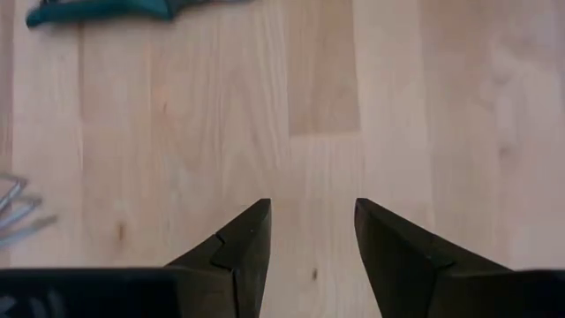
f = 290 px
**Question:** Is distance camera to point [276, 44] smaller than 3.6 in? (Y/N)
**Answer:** N

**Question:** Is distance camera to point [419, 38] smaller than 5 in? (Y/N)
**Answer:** N

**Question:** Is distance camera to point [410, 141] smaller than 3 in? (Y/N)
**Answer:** N

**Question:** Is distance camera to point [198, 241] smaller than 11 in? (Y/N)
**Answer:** Y

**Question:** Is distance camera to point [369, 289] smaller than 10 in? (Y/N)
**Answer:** Y

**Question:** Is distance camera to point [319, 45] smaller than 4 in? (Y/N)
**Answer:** N

